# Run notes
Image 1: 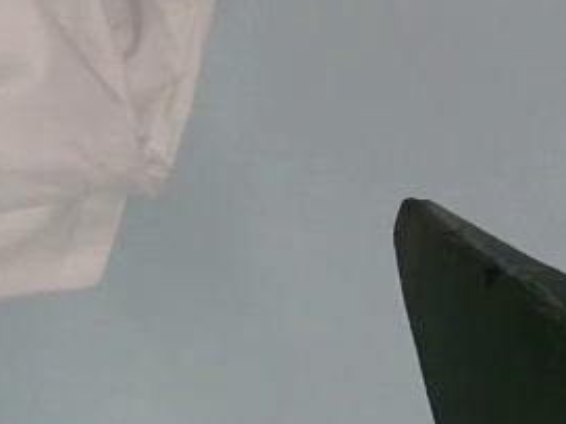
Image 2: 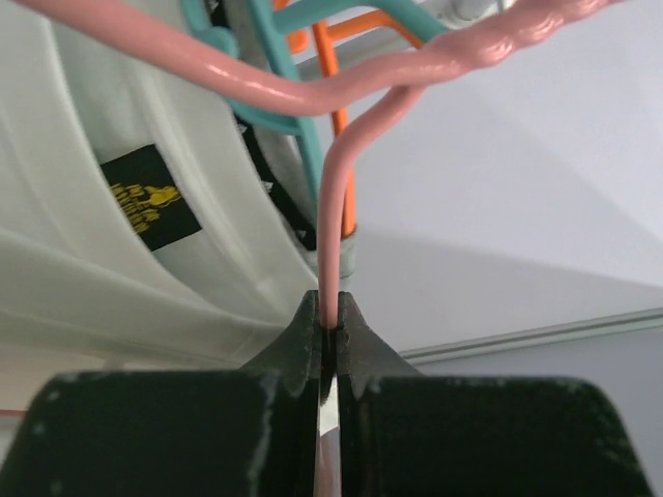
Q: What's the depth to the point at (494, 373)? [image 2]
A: About 859mm.
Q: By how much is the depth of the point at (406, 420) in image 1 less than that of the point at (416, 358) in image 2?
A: 493mm.
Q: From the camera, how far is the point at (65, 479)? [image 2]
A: About 30mm.
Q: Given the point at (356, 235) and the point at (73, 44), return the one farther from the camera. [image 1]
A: The point at (356, 235).
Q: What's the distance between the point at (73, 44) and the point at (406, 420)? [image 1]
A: About 250mm.
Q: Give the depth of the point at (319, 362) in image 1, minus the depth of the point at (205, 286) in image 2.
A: 233mm.
